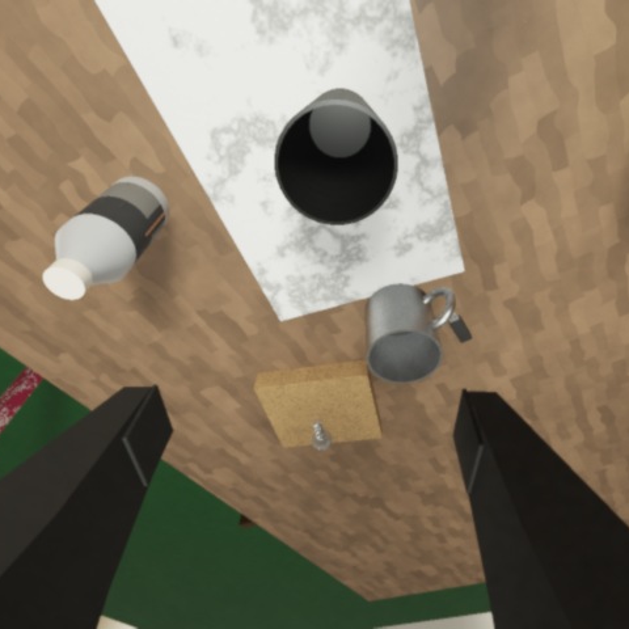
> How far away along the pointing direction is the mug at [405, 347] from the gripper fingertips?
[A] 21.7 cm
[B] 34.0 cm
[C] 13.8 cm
B
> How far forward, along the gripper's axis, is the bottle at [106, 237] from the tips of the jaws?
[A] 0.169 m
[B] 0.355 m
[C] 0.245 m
C
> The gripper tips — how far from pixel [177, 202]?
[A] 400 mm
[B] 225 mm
A
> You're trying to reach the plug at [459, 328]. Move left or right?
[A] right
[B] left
A
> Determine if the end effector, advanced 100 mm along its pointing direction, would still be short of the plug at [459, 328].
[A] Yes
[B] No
A
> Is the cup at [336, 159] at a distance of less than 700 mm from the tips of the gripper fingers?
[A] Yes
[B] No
A
